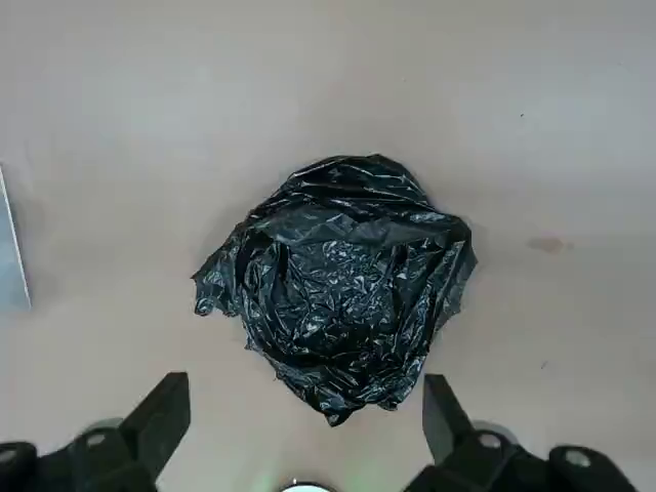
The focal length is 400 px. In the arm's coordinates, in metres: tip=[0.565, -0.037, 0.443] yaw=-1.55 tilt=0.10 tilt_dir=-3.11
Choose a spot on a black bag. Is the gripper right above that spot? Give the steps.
Black bag: at (342, 274)
Going straight down, the gripper lands at: (326, 234)
Offset right in the picture ~ 0.020 m
Offset up in the picture ~ -0.083 m
Picture right, in the arm's axes = (cos(yaw), sin(yaw)) = (cos(-1.55), sin(-1.55)) = (0.021, -1.000)
Picture up, in the arm's axes = (-sin(yaw), cos(yaw)) = (1.000, 0.021)
Move = offset right * picture right + offset up * picture up = 0.020 * (0.021, -1.000) + (-0.083) * (1.000, 0.021) = (-0.083, -0.022) m
Goal = tip + move = (0.565, -0.037) + (-0.083, -0.022) = (0.482, -0.059) m
Distance to move = sqrt((-0.083)**2 + (-0.022)**2) = 0.086 m
Lined up (within 0.02 m)? 0.086 >= 0.02, so no
